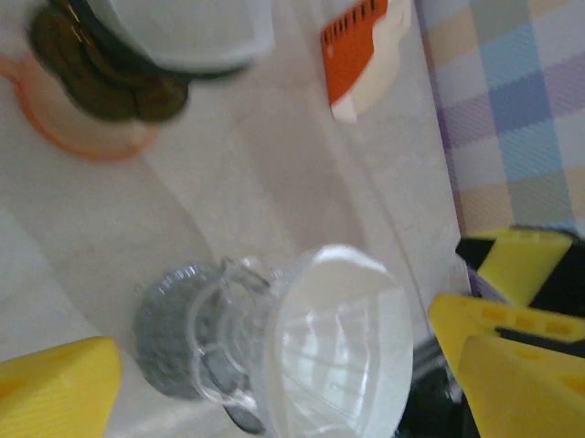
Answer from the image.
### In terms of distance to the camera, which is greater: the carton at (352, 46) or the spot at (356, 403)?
carton at (352, 46)

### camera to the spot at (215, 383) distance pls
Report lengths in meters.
0.22

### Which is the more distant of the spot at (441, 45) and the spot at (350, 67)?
spot at (441, 45)

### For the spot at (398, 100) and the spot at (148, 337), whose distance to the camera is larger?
spot at (398, 100)

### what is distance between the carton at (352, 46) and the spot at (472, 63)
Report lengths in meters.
0.39

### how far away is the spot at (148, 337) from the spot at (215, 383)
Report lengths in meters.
0.08

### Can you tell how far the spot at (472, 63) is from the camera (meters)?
0.69

